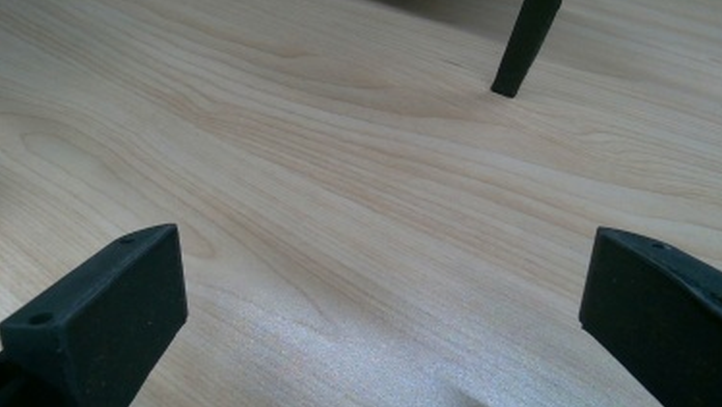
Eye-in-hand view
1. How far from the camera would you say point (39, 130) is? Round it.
Its depth is about 13 centimetres.
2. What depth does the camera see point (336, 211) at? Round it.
Close to 12 centimetres.
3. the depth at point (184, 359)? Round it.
Estimated at 9 centimetres.
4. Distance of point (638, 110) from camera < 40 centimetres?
yes
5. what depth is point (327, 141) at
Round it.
Looks like 14 centimetres.
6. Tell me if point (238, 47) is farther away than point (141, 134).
yes
